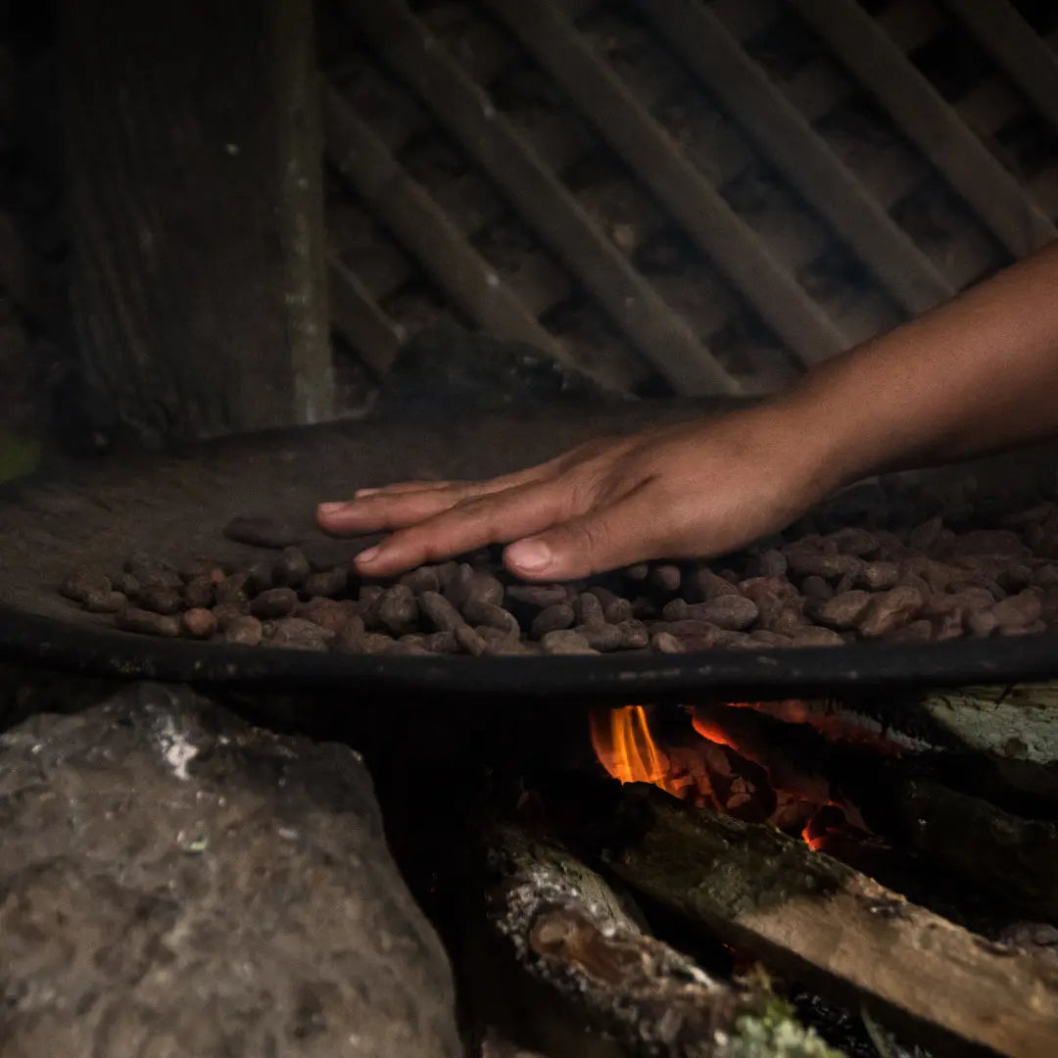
the cacao bean near [726, 611] span across - 11 mm
length of the cacao bean near [726, 611] - 24 mm
